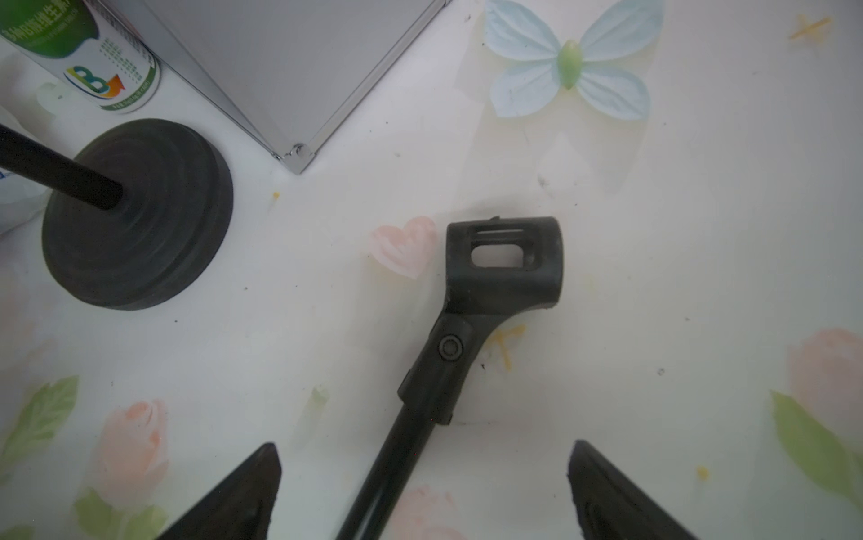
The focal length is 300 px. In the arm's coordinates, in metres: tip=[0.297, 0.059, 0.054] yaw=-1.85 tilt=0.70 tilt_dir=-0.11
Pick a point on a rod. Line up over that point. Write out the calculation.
Rod: pixel (388, 473)
Spot straight below the gripper: (436, 431)
Offset right in the picture ≈ -0.020 m
Offset up in the picture ≈ -0.015 m
Picture right, in the arm's axes = (cos(yaw), sin(yaw)) = (cos(-1.85), sin(-1.85)) = (-0.276, -0.961)
Picture up, in the arm's axes = (-sin(yaw), cos(yaw)) = (0.961, -0.276)
Move = offset right · picture right + offset up · picture up = -0.020 · (-0.276, -0.961) + (-0.015) · (0.961, -0.276) = (-0.009, 0.023) m
Target = tip + move = (0.297, 0.059) + (-0.009, 0.023) = (0.288, 0.082) m
Length of the move = √((-0.009)² + 0.023²) = 0.025 m
Lined up already (within 0.02 m)? 0.025 ≥ 0.02, so no
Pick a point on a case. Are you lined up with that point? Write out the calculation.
Case: pixel (280, 60)
Spot straight below the gripper: (436, 431)
Offset right in the picture ≈ -0.072 m
Offset up in the picture ≈ 0.155 m
Picture right, in the arm's axes = (cos(yaw), sin(yaw)) = (cos(-1.85), sin(-1.85)) = (-0.276, -0.961)
Picture up, in the arm's axes = (-sin(yaw), cos(yaw)) = (0.961, -0.276)
Move = offset right · picture right + offset up · picture up = -0.072 · (-0.276, -0.961) + 0.155 · (0.961, -0.276) = (0.169, 0.026) m
Target = tip + move = (0.297, 0.059) + (0.169, 0.026) = (0.466, 0.085) m
Length of the move = √(0.169² + 0.026²) = 0.171 m
Lined up (within 0.02 m)? 0.171 ≥ 0.02, so no
